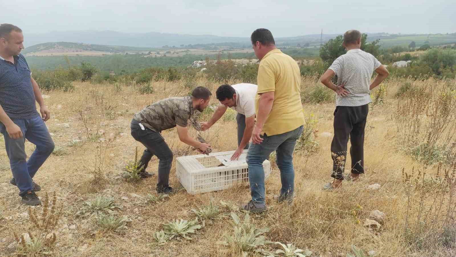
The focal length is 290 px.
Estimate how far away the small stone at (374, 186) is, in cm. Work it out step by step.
Opposite edges: (367, 187), (380, 186)
Physical size ≈ 15.3 cm
Size in the image = √((380 - 367)² + (187 - 186)²) = 13 px
Depth = focal length · physical size / size in the image = 290 · 15.3 / 13 = 341.3 cm
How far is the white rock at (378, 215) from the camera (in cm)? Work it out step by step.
Opposite edges: (369, 212), (384, 217)
Physical size ≈ 15.1 cm
Size in the image = √((384 - 369)² + (217 - 212)²) = 16 px
Depth = focal length · physical size / size in the image = 290 · 15.1 / 16 = 273.7 cm
